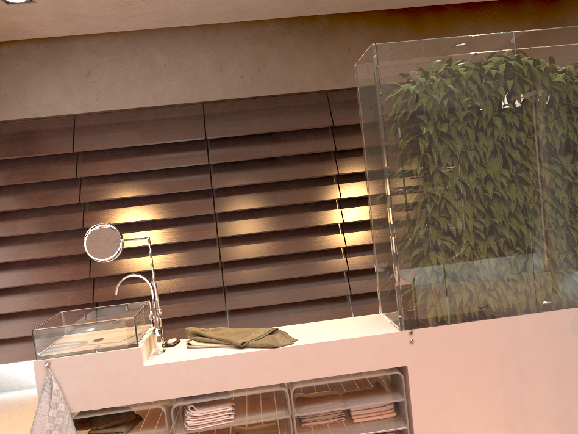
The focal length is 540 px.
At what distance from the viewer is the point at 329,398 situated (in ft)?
7.86

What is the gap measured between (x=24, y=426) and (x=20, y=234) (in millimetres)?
1411

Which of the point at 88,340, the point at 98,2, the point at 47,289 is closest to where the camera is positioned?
the point at 88,340

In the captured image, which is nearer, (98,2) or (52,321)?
(52,321)

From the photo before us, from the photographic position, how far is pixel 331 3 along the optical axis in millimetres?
3748

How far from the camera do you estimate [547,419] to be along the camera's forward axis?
2.35 metres

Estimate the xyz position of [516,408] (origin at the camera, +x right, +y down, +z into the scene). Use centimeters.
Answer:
(99, 83, 233)

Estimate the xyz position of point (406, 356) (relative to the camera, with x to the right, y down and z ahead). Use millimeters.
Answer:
(498, 590, 2283)

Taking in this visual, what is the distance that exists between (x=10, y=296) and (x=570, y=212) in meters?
3.82

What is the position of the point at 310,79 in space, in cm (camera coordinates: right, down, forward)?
(17, -108, 423)

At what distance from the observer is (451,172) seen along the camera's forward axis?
226 cm

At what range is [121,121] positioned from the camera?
13.7 feet

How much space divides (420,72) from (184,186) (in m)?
2.35

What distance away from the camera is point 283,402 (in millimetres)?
2407

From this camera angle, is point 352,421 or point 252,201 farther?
point 252,201

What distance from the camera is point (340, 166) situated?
4.23m

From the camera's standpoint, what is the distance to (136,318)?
222 cm

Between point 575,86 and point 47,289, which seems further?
point 47,289

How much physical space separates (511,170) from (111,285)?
3055 mm

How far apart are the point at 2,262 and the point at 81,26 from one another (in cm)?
182

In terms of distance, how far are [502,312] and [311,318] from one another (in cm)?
211

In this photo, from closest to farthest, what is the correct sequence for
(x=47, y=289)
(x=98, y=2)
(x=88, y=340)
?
(x=88, y=340)
(x=98, y=2)
(x=47, y=289)

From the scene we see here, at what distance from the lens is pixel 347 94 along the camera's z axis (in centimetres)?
432
